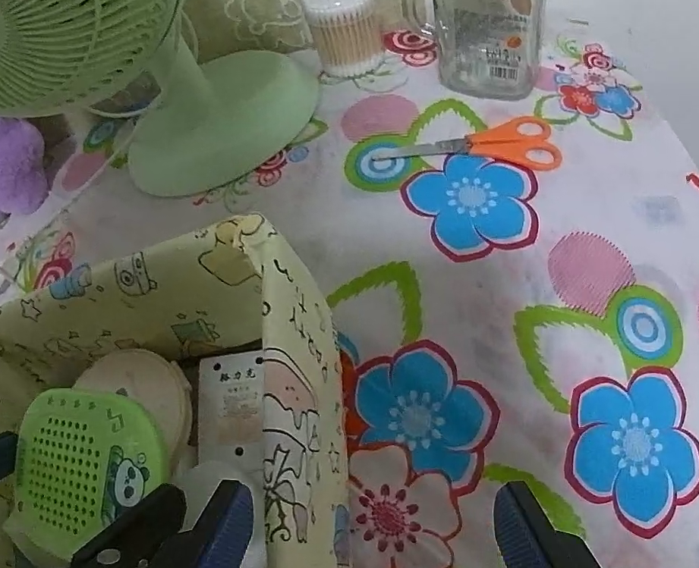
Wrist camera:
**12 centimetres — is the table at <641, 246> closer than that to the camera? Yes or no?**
no

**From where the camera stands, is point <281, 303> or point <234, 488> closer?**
point <234, 488>

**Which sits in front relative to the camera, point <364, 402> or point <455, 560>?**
point <455, 560>

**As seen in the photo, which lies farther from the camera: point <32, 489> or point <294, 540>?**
point <32, 489>

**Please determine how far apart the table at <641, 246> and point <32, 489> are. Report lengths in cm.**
about 35.1 centimetres

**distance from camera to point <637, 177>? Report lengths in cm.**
about 27.3 centimetres

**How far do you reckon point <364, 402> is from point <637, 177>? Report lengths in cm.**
about 23.8 centimetres

